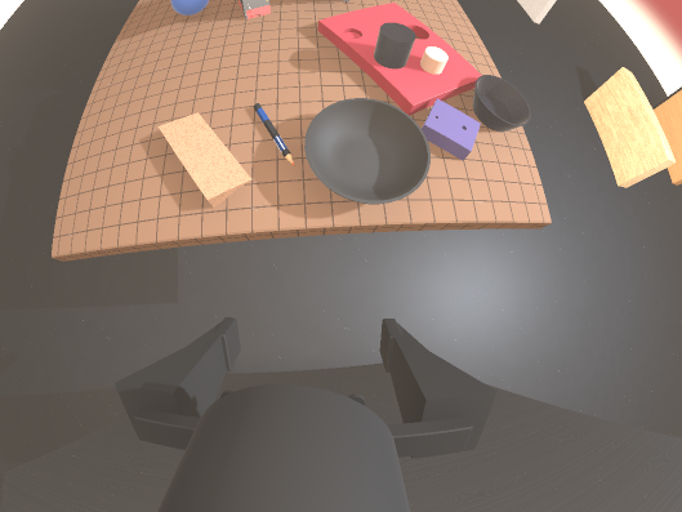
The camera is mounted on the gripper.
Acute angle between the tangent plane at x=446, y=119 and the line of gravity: 90°
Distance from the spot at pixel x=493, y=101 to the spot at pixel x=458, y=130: 11.8 cm
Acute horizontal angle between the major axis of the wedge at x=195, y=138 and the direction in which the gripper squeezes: 51°
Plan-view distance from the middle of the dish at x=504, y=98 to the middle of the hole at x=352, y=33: 21.9 cm
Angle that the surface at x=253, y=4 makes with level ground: 90°
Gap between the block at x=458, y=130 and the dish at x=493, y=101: 2.0 cm
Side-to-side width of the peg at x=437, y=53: 3.1 cm
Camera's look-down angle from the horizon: 77°
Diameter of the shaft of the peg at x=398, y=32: 4.4 cm
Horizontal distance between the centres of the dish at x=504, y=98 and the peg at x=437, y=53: 10.3 cm
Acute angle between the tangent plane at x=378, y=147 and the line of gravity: 89°
